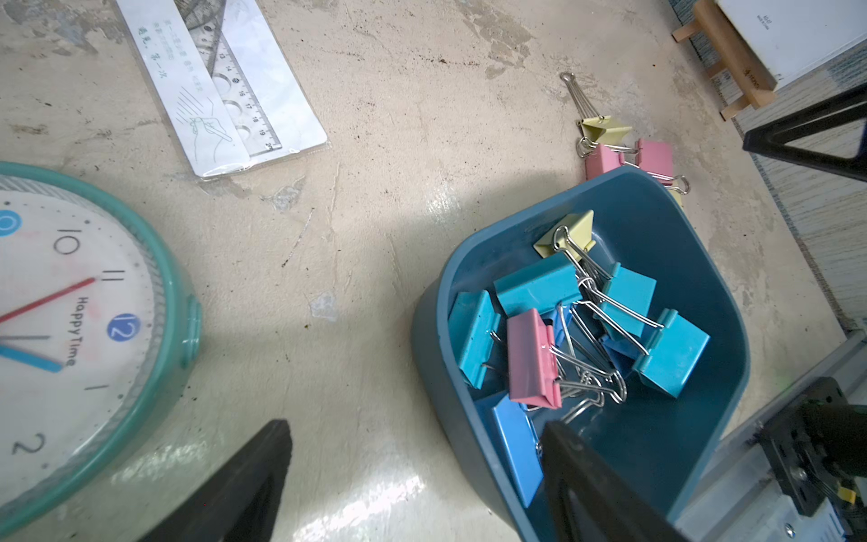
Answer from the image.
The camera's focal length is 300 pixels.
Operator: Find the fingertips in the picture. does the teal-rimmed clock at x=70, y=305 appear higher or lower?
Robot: Higher
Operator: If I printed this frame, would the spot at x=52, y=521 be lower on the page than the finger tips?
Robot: Yes
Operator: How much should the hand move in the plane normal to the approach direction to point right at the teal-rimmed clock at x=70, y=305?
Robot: 12.8 cm left, then 2.7 cm up
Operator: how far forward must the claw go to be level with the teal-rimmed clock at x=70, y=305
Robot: About 2.9 cm
